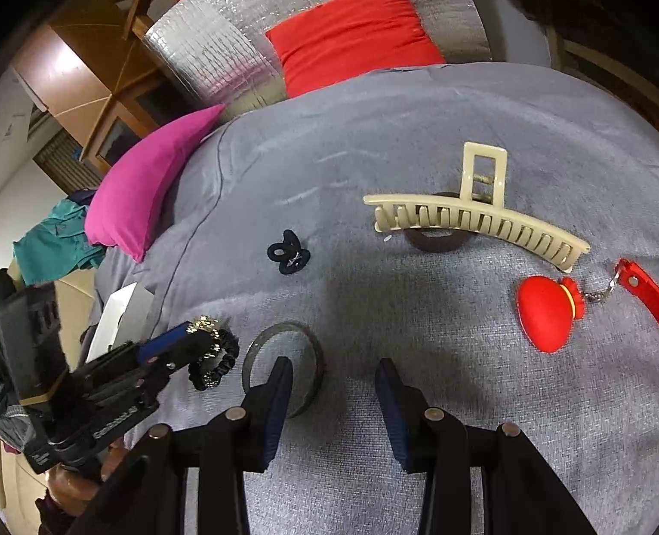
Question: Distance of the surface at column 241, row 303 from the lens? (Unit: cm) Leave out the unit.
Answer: 21.6

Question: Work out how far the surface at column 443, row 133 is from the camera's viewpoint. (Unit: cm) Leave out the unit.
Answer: 22.2

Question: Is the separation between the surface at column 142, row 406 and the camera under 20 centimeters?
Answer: yes

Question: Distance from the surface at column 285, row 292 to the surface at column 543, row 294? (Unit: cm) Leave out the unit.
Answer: 16.8

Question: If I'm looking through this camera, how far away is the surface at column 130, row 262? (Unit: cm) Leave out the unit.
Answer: 55.3

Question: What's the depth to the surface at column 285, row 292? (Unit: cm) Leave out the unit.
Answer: 19.5

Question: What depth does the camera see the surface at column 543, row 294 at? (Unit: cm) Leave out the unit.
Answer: 9.6

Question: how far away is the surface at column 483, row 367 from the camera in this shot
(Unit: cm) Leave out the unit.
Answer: 10.4

